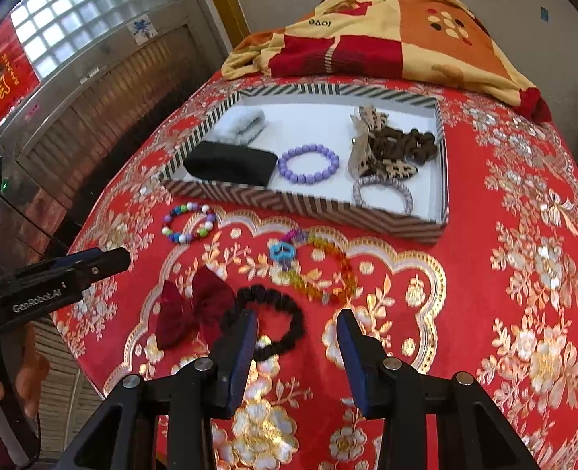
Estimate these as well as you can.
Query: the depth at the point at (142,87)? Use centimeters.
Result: Around 50.6 centimeters.
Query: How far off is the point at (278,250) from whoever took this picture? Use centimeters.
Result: Maybe 22.4 centimeters.
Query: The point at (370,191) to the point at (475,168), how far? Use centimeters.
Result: 14.9 centimeters
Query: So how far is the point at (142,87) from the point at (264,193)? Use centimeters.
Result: Around 59.8 centimeters.
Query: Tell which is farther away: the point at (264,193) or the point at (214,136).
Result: That would be the point at (214,136).
